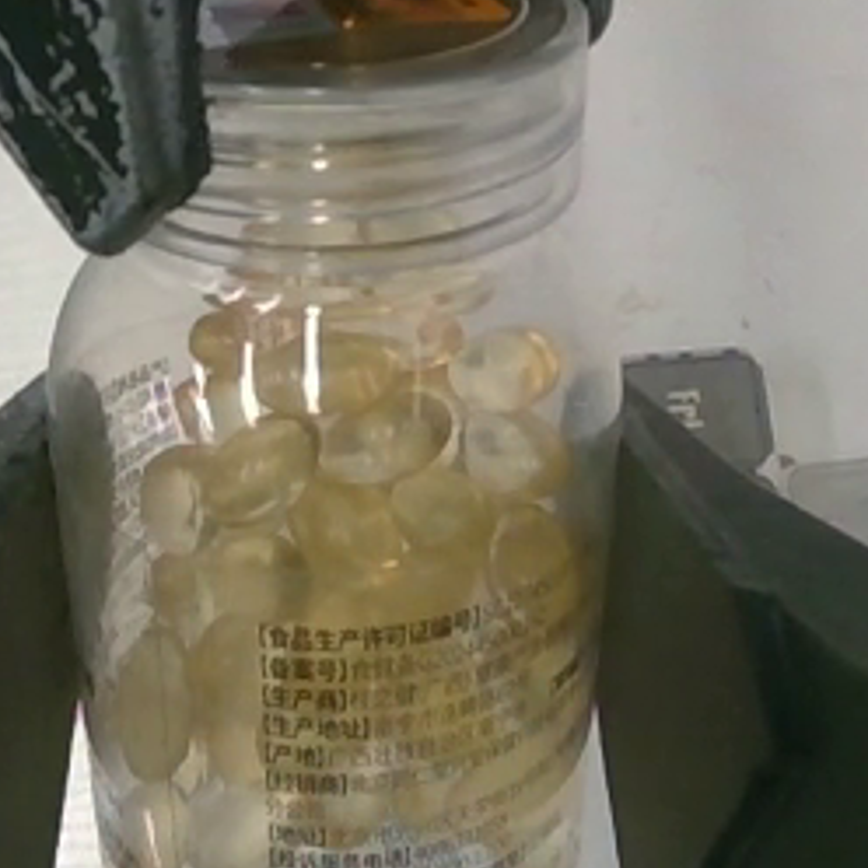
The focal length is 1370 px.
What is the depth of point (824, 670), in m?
0.07
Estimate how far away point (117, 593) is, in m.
0.11
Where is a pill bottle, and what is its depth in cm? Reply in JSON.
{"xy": [337, 397], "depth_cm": 10.3}
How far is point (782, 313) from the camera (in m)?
0.34
